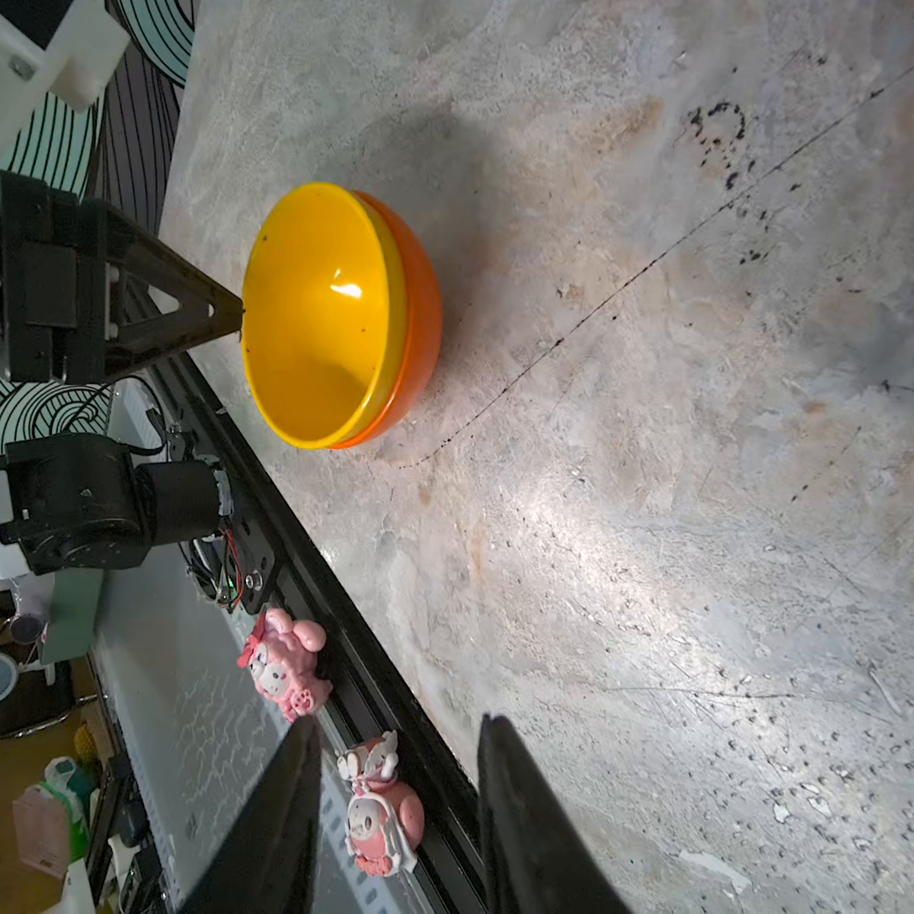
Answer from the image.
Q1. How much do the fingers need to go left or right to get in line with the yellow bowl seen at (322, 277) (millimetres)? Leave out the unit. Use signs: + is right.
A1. -36

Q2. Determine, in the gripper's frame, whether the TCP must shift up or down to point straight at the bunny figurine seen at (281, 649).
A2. down

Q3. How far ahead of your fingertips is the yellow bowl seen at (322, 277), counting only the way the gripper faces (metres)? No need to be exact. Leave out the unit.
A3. 0.22

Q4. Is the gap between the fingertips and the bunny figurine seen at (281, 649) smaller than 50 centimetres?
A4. yes

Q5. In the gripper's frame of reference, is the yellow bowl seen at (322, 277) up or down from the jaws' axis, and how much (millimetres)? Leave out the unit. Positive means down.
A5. -41

